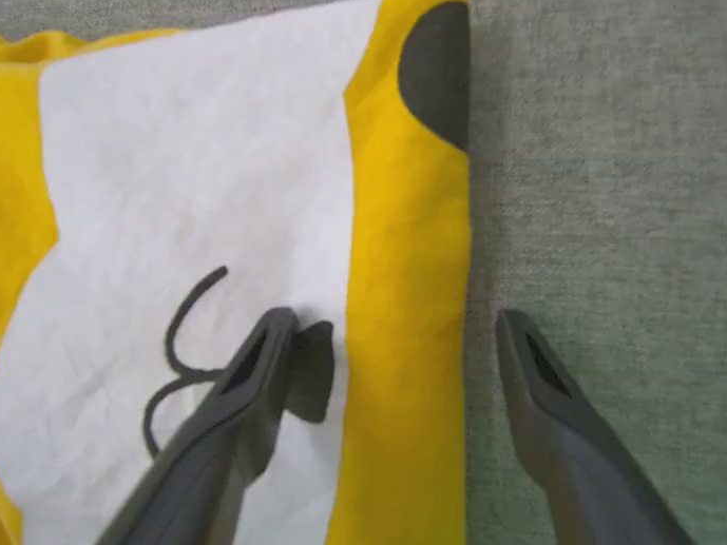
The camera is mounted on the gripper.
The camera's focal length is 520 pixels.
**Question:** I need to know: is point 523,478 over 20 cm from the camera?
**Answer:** No.

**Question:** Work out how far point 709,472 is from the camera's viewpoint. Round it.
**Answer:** Around 9 cm.

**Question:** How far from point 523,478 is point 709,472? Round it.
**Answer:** Around 3 cm.

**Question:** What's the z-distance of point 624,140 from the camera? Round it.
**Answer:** Around 10 cm.

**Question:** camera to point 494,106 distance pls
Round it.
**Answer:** Around 11 cm.

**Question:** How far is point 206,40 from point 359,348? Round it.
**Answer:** Around 7 cm.

